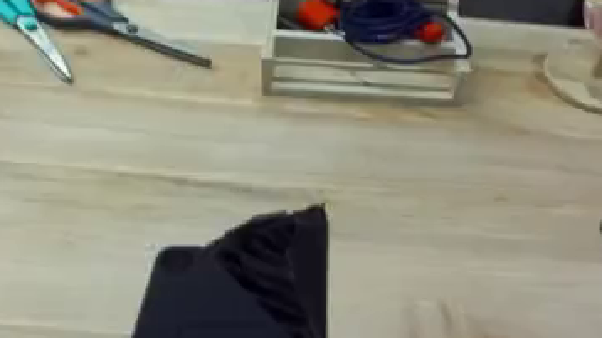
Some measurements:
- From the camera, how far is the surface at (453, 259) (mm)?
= 448
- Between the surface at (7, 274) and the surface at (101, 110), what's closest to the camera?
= surface at (7, 274)
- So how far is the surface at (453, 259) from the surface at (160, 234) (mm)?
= 217
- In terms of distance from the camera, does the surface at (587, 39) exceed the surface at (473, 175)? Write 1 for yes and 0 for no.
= 1
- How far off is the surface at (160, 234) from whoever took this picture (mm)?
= 456
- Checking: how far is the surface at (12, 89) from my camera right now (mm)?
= 560
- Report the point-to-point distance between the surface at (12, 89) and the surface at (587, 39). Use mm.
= 574
